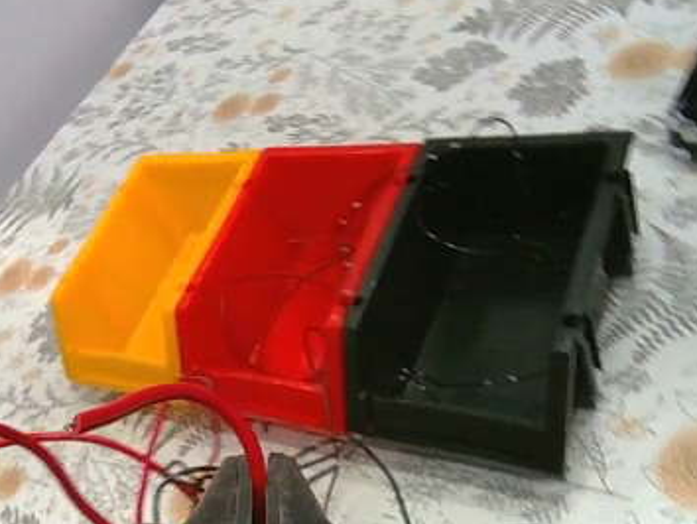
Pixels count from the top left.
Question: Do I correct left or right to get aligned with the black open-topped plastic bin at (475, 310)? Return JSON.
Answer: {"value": "right"}

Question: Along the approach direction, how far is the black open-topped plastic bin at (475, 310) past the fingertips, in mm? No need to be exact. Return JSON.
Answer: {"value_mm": 255}

